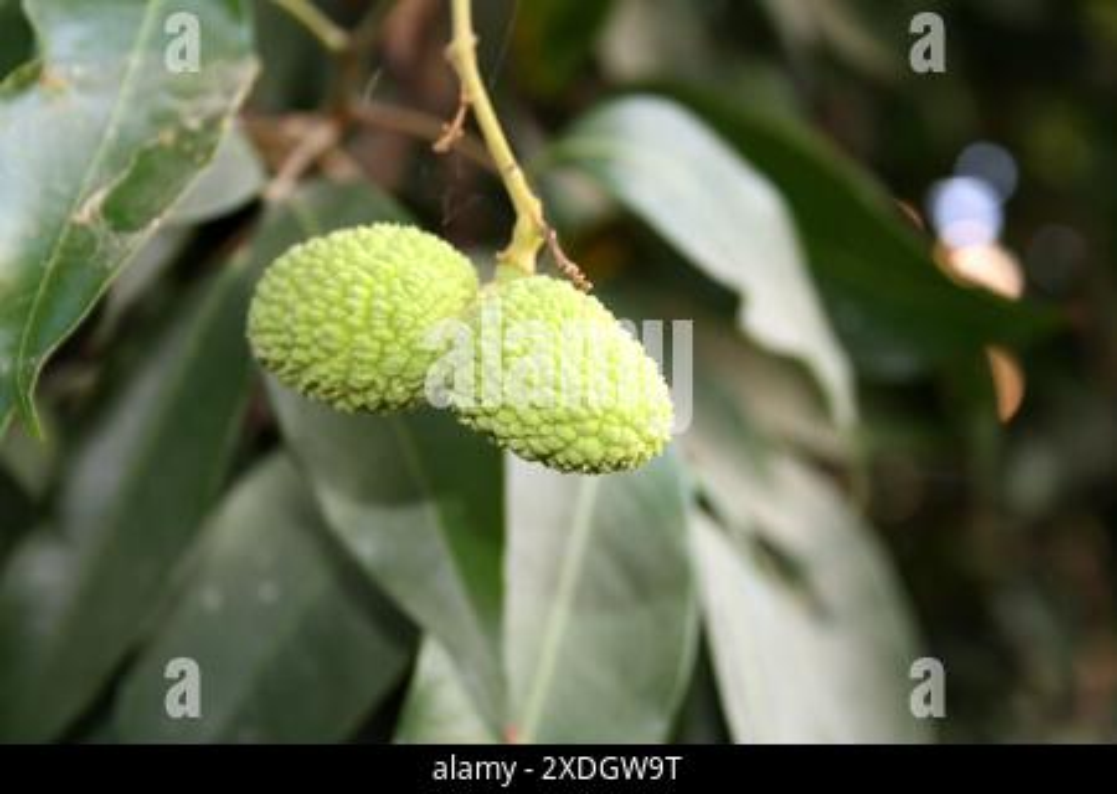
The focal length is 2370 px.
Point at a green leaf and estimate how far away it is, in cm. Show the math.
Location: (867, 251)
Edges: (673, 88), (976, 351)
Apparent size = sqrt((976 - 673)^2 + (351 - 88)^2) = 401 px
True size: about 6.7 cm
Distance from the camera = focal length * true size / apparent size = 2370 * 6.7 / 401 = 39.6 cm
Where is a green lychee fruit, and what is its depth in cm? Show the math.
Location: (358, 313)
Edges: (259, 358), (472, 266)
Apparent size = sqrt((472 - 259)^2 + (358 - 266)^2) = 232 px
True size: about 2.6 cm
Distance from the camera = focal length * true size / apparent size = 2370 * 2.6 / 232 = 26.6 cm
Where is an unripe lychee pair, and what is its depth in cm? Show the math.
Location: (487, 378)
Edges: (259, 284), (671, 418)
Apparent size = sqrt((671 - 259)^2 + (418 - 284)^2) = 433 px
True size: about 4.8 cm
Distance from the camera = focal length * true size / apparent size = 2370 * 4.8 / 433 = 26.3 cm
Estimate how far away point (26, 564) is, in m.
0.337
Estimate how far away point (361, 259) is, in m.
0.269
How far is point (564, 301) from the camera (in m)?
0.260
